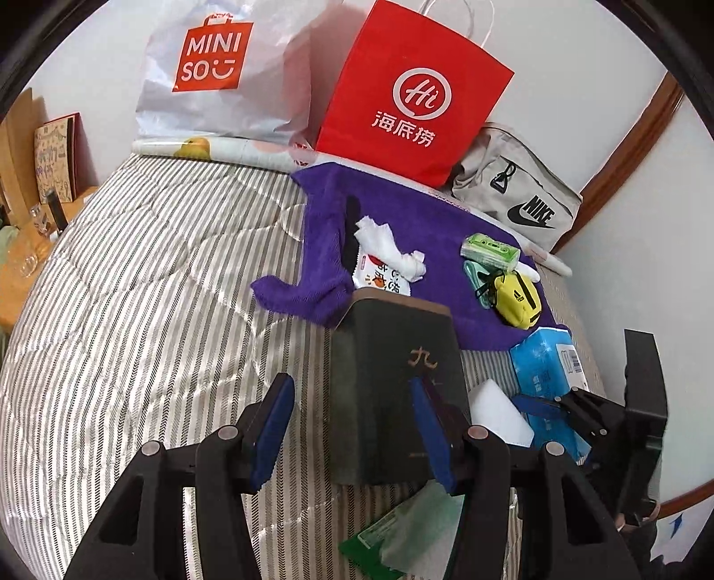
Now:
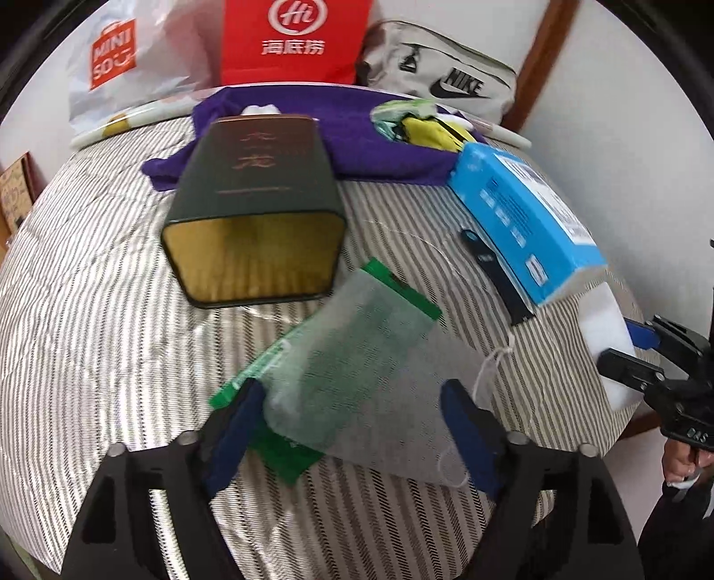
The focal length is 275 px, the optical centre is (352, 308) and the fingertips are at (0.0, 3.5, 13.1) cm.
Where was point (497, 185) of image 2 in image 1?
[549, 378]
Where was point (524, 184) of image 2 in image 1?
[568, 382]
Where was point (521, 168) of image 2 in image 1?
[569, 356]
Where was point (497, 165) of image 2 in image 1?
[555, 359]
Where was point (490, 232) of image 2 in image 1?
[527, 406]
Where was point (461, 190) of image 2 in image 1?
[518, 364]
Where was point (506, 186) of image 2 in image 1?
[554, 382]
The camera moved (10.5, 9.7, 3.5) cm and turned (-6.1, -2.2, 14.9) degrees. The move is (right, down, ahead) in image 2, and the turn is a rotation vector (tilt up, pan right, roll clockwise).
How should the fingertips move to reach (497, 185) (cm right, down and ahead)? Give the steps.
In image 1: (549, 378)
Lens distortion: too large to triangulate
Estimated depth ≈ 19.1 cm
Right of the camera ≈ 12.2 cm
Down from the camera ≈ -10.4 cm
Offset = (right, down, depth) - fingertips = (12.2, -10.4, 19.1) - (0.0, 3.5, 13.1) = (12.2, -13.9, 6.0) cm
Would closing now pinch that exact spot? no
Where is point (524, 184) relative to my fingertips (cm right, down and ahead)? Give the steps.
In image 1: (568, 382)
Lens distortion: too large to triangulate
Estimated depth ≈ 17.9 cm
Right of the camera ≈ 14.4 cm
Down from the camera ≈ -10.4 cm
Offset = (right, down, depth) - fingertips = (14.4, -10.4, 17.9) - (0.0, 3.5, 13.1) = (14.4, -13.9, 4.8) cm
Would closing now pinch that exact spot? no
